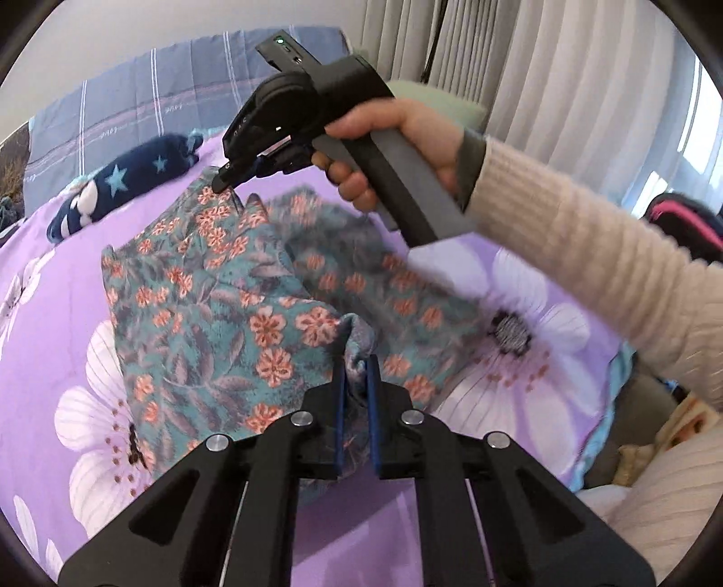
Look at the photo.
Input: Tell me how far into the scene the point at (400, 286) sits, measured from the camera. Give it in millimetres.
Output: 243 mm
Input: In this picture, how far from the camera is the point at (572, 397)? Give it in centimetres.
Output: 19 cm
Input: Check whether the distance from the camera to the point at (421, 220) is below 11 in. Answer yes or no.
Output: yes
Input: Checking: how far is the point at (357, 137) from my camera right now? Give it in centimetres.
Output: 16 cm
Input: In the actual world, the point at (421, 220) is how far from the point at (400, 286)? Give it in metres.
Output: 0.09 m
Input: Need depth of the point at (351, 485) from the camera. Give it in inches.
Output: 6 in
